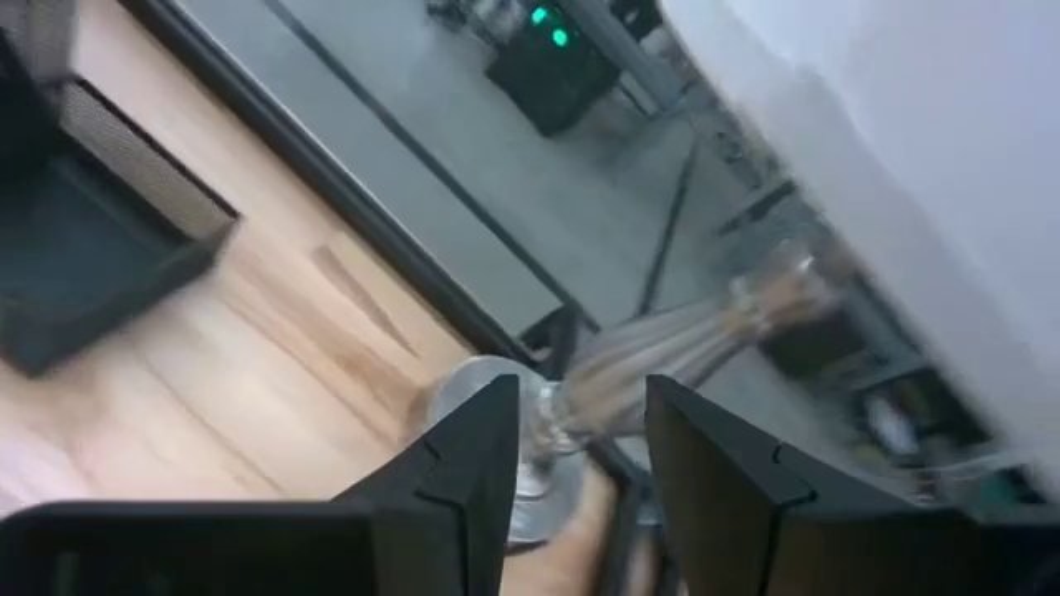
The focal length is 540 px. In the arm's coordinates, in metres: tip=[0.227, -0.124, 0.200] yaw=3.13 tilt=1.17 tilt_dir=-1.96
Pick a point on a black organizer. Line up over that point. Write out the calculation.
Black organizer: at (116, 224)
Where the gripper would land: (233, 570)
Gap right in the image ≈ -0.111 m
Gap up in the image ≈ 0.159 m
Image right, in the arm's axes = (cos(yaw), sin(yaw)) = (cos(3.13), sin(3.13)) = (-1.000, 0.012)
Image up, in the arm's axes = (-sin(yaw), cos(yaw)) = (-0.012, -1.000)
Move = gap right × image right + gap up × image up = -0.111 × (-1.000, 0.012) + 0.159 × (-0.012, -1.000) = (0.109, -0.160) m
New position = tip + move = (0.227, -0.124) + (0.109, -0.160) = (0.336, -0.284) m
Length of the move = √(0.109² + (-0.160)²) = 0.194 m
Lined up to begin with (within 0.02 m)? 0.194 ≥ 0.02, so no
